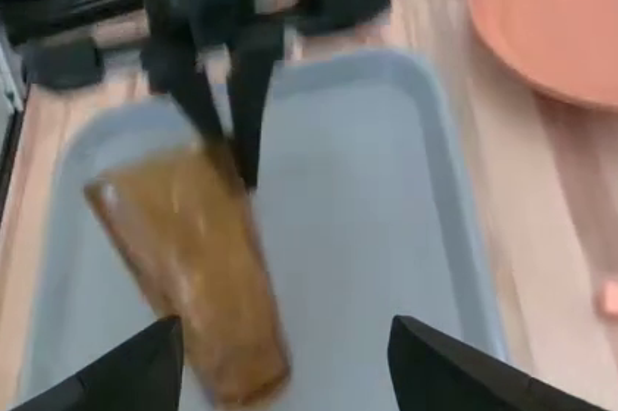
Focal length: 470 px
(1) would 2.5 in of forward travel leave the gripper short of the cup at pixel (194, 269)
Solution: yes
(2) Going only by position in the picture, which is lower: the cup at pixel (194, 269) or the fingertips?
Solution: the fingertips
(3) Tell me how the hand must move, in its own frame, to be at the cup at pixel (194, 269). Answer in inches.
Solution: 1.5 in to the left, 1.6 in down, 5.6 in forward
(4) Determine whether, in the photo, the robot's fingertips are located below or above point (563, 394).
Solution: above
